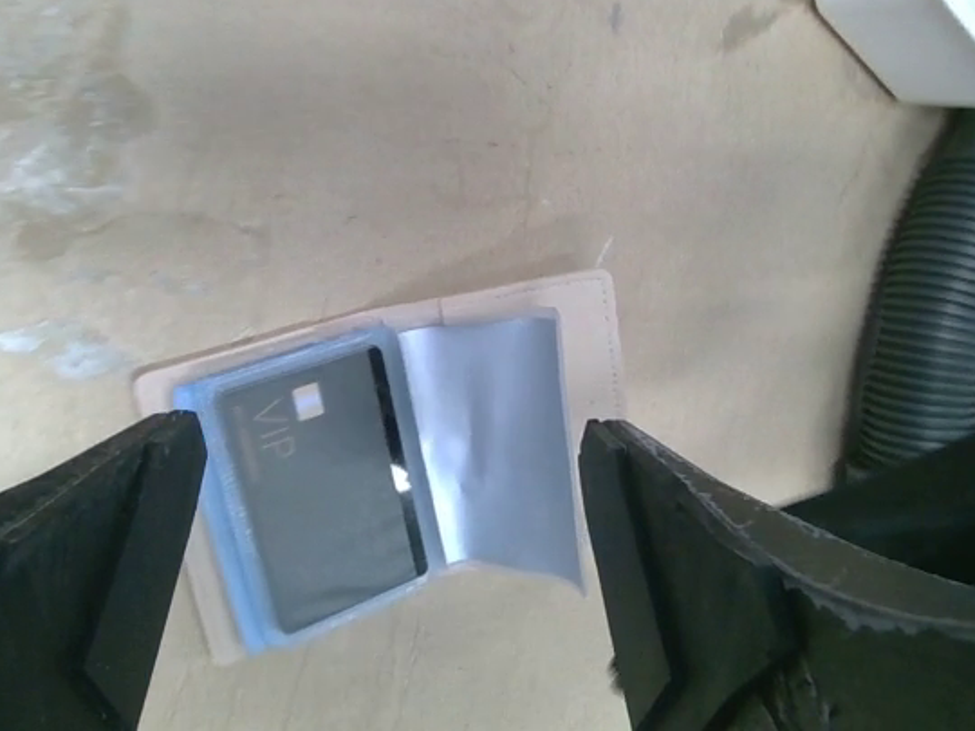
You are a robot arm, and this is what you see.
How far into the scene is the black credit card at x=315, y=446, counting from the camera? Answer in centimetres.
About 25.5 cm.
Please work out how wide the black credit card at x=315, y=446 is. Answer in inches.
2.2 in
